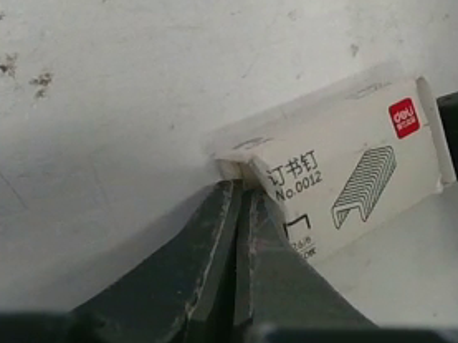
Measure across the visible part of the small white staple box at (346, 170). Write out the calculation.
Physical span: about 3.0 cm
Edge pixels: (318, 112), (374, 227)
Span in pixels = sqrt((374 - 318)^2 + (227 - 112)^2) = 128 px
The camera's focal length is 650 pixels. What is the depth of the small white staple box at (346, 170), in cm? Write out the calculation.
Depth = focal length * physical span / span in pixels = 650 * 3.0 / 128 = 15.2 cm
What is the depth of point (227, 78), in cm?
15.4
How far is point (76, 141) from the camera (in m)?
0.136
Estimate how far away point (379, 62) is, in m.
0.178
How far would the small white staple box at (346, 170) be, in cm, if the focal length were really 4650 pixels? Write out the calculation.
Depth = focal length * physical span / span in pixels = 4650 * 3.0 / 128 = 109.0 cm
